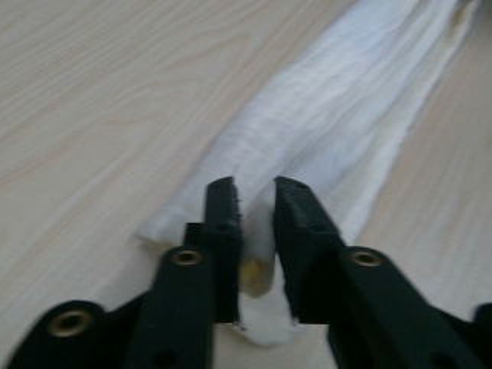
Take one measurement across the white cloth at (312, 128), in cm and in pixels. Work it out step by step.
Real size: about 8.7 cm
Edge pixels: (264, 87), (380, 185)
Apparent size = sqrt((380 - 264)^2 + (185 - 87)^2) = 152 px
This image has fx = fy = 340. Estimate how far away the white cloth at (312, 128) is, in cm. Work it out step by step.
Distance from the camera = focal length * real size / apparent size = 340 * 8.7 / 152 = 19.5 cm
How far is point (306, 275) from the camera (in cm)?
7.7
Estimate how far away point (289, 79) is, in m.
0.20
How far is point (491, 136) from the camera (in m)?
0.20
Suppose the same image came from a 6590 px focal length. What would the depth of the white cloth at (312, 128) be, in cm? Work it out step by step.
Distance from the camera = focal length * real size / apparent size = 6590 * 8.7 / 152 = 377.2 cm
